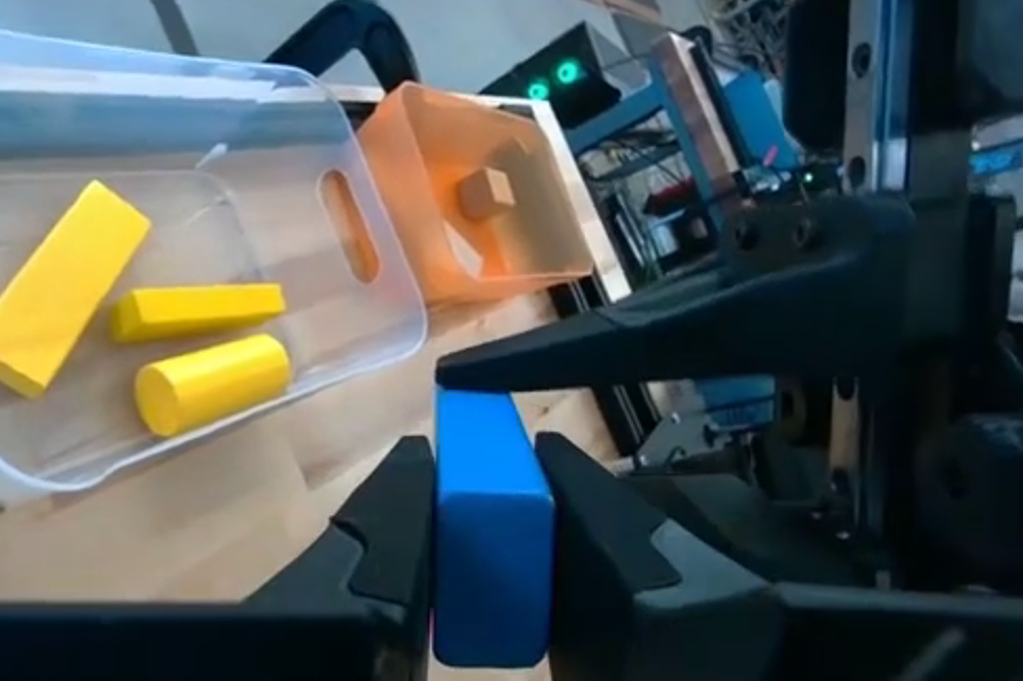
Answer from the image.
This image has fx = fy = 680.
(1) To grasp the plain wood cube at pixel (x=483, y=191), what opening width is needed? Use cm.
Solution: 4.3 cm
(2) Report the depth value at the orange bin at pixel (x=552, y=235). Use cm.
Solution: 53.8 cm
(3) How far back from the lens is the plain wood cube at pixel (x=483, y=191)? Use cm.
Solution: 52.0 cm
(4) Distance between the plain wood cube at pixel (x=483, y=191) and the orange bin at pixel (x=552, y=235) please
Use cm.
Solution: 6.7 cm
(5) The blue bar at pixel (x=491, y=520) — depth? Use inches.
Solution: 3.1 in
